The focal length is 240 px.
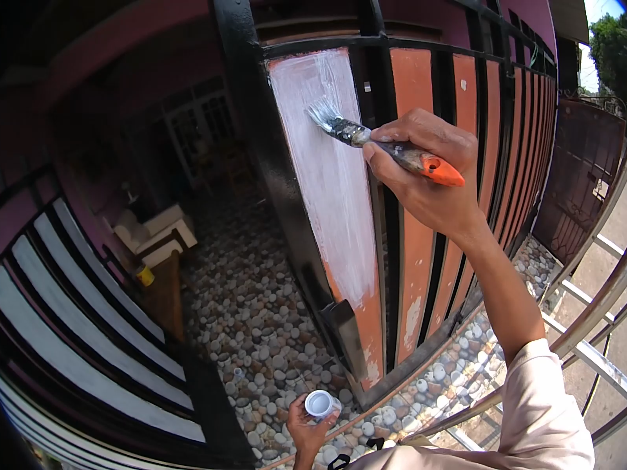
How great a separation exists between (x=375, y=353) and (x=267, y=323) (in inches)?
48.97

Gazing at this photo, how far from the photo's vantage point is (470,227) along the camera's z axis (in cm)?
16.2

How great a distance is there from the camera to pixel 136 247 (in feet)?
6.96

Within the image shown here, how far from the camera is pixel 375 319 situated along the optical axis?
500 millimetres

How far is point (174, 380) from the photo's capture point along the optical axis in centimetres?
84.1

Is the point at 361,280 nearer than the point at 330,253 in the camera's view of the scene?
No

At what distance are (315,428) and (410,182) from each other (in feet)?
1.46

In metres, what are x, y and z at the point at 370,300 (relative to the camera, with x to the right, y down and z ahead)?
(0.109, 0.128, 0.449)

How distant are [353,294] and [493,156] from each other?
21.48 inches

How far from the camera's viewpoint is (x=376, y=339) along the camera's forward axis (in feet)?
1.84

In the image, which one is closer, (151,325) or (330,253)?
(330,253)

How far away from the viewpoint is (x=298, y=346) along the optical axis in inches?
59.20

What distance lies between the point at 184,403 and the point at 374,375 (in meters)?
0.82

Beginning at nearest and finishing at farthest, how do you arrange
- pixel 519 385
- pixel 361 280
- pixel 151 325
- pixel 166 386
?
pixel 519 385, pixel 361 280, pixel 166 386, pixel 151 325

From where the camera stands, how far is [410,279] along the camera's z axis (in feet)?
1.66

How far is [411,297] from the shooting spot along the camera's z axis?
21.90 inches

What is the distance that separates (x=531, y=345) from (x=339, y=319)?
0.864 feet

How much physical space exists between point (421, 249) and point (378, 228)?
17.3cm

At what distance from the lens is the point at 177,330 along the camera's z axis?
1328 mm

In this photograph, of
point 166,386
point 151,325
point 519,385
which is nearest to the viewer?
point 519,385

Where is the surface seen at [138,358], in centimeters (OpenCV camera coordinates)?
(-77.7, 52.0, 74.0)

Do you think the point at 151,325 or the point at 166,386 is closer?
the point at 166,386

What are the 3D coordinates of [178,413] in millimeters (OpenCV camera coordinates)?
(-719, 891, 827)
